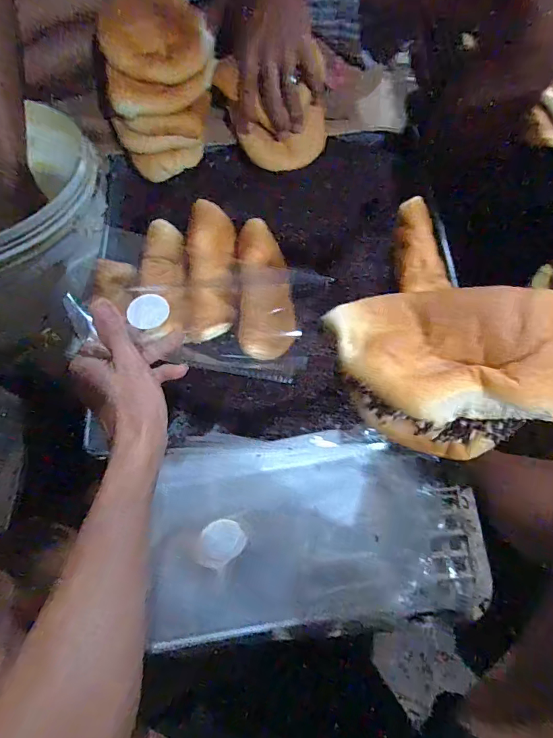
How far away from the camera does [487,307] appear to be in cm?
24.3

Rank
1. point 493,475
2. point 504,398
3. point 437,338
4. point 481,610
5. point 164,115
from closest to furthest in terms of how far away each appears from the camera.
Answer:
1. point 504,398
2. point 437,338
3. point 481,610
4. point 493,475
5. point 164,115

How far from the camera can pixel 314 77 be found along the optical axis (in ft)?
1.79

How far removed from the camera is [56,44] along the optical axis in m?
0.56

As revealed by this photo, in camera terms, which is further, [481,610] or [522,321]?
[481,610]

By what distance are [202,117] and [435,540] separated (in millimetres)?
599

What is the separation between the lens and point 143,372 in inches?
13.49

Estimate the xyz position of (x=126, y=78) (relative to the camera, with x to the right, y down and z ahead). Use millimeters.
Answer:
(-178, -344, 515)

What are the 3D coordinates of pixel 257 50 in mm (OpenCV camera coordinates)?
(-22, -380, 517)

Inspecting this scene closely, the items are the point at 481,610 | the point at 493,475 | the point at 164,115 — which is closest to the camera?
the point at 481,610

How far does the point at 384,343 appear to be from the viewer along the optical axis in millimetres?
253

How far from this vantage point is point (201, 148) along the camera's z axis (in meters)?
0.60

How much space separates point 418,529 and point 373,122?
55.7cm

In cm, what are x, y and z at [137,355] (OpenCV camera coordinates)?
(-11.0, -1.1, 34.4)

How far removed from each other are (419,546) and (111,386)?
356 millimetres

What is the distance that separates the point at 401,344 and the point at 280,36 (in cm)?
45.2

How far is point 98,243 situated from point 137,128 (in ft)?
0.50

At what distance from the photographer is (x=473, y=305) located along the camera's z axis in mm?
247

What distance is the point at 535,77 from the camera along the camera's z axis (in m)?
0.52

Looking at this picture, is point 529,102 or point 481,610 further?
point 529,102

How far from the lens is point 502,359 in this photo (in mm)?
226

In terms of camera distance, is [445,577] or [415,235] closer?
[445,577]

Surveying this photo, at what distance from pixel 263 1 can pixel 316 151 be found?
0.18 m
